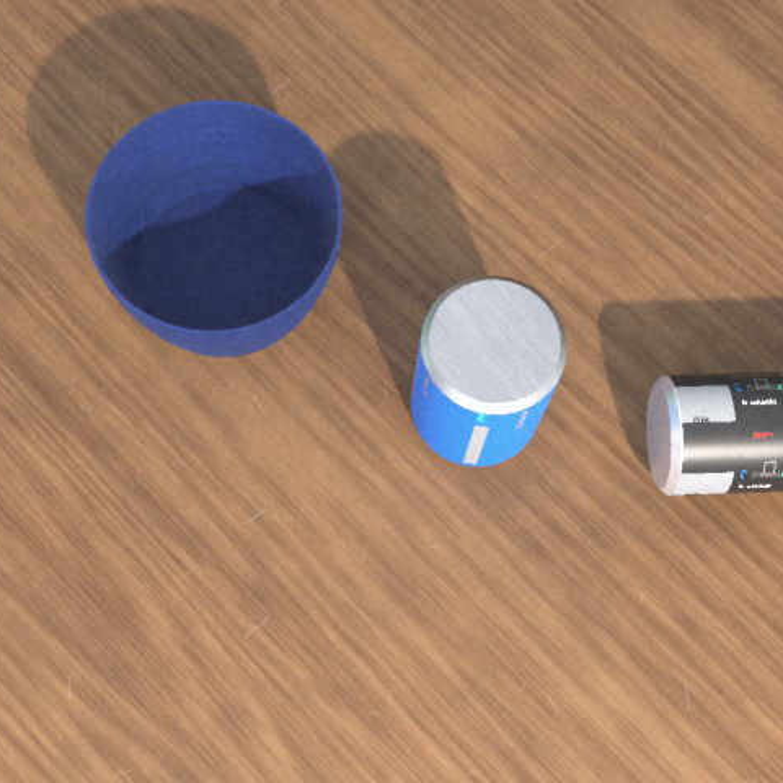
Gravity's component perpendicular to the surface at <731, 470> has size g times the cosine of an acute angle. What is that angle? 53°
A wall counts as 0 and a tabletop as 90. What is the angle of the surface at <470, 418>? 0°
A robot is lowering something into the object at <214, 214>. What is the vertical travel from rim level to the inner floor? 7.5 cm
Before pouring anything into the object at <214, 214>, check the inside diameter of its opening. 13.2 cm
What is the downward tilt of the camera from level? 72°
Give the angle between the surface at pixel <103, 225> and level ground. 82°
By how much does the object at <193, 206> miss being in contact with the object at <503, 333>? 6.1 cm
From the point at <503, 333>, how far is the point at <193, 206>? 23.2 cm
